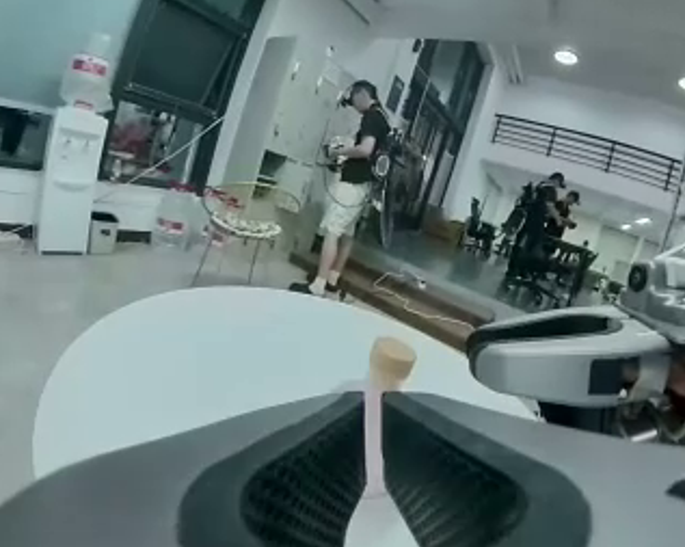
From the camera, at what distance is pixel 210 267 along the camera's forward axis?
7.688 ft

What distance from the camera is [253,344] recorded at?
17.83 inches

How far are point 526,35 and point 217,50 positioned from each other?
9.025ft

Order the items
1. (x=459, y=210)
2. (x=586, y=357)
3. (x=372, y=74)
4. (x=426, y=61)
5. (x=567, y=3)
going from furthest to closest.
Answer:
(x=459, y=210), (x=426, y=61), (x=372, y=74), (x=567, y=3), (x=586, y=357)

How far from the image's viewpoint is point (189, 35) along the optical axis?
7.031 ft

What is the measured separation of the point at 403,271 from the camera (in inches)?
119.84

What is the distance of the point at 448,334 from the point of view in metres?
2.305

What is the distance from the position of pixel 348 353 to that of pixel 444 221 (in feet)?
17.435

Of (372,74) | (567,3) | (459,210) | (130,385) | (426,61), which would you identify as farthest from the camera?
(459,210)

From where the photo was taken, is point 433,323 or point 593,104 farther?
point 593,104

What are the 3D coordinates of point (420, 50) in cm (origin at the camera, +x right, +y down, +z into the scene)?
(103.7, -307.5, 382.9)

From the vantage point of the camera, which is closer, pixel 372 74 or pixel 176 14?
pixel 176 14

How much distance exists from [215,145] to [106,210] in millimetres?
1089

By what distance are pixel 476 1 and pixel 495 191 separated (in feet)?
11.474

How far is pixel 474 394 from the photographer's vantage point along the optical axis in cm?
43.1

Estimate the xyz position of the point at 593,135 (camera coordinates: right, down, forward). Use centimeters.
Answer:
(409.8, -221.0, 417.7)

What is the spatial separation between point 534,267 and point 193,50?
384.8cm

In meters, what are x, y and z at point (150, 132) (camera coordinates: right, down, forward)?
(-1.592, -1.104, 2.349)

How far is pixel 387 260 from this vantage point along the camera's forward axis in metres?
3.238

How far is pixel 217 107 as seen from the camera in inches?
102.65

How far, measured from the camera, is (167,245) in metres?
2.308

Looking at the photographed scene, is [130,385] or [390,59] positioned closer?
[130,385]

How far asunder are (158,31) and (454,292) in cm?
328.0
